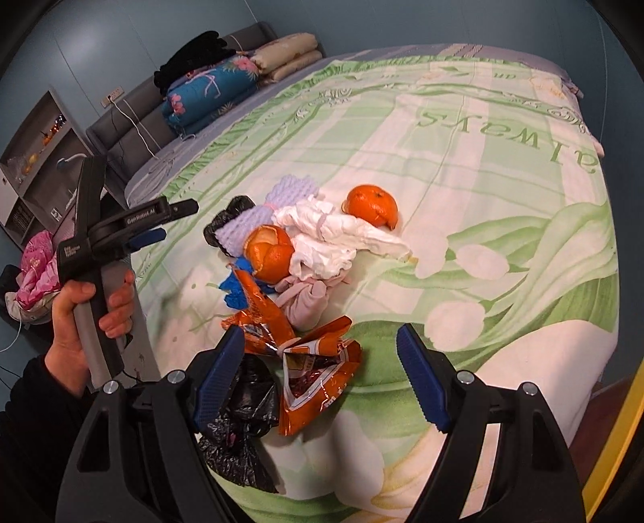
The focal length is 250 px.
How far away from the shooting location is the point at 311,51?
1.42m

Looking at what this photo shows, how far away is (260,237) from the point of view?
0.24m

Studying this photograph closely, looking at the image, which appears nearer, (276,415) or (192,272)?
(276,415)

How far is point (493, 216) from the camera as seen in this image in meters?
0.21

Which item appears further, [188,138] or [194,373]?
[188,138]

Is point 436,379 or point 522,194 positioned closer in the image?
point 436,379

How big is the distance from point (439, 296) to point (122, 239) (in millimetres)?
284

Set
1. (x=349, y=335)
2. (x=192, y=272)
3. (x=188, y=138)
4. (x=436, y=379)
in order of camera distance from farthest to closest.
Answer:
(x=188, y=138)
(x=192, y=272)
(x=349, y=335)
(x=436, y=379)

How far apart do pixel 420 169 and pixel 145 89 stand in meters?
2.06

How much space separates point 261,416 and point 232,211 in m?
0.24

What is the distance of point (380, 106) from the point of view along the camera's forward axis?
452mm

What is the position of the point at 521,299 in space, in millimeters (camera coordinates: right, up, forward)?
(165, -31, 154)

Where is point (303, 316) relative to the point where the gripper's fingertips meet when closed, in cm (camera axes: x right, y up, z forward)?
(-1.6, -0.8, 6.7)

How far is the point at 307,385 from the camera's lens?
163 millimetres

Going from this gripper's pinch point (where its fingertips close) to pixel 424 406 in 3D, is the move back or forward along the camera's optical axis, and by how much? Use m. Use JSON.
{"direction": "back", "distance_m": 0.055}

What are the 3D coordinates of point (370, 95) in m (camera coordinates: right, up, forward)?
(0.123, 0.416, 0.509)

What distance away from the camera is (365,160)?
35.3cm

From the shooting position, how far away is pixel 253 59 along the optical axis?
1183 mm

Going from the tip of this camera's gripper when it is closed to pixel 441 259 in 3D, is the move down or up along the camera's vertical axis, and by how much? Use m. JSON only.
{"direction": "up", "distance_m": 0.038}

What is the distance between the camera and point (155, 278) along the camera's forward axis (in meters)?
0.38

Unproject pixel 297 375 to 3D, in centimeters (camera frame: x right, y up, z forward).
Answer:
(-1.8, -8.5, 17.1)

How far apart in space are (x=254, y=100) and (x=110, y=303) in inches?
54.01

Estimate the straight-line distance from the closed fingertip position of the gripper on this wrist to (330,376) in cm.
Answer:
5.8

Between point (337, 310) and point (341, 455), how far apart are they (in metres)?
0.12

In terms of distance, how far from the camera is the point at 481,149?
27.0cm

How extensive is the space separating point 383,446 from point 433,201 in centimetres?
24.6

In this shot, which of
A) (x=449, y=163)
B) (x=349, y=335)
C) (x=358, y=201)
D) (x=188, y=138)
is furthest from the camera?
(x=188, y=138)
